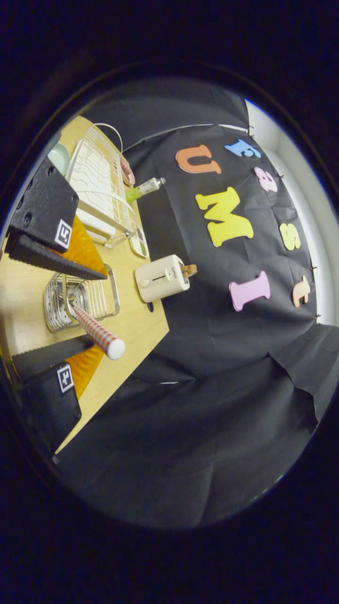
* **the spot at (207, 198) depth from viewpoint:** 27.1 in.
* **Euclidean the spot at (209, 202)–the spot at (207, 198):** 1.3 in.
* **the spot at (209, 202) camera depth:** 27.2 in.
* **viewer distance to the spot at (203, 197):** 27.2 in.
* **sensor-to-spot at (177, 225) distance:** 29.6 in.
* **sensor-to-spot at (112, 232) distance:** 14.1 in.
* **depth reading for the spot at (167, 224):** 29.9 in.
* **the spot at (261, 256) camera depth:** 26.8 in.
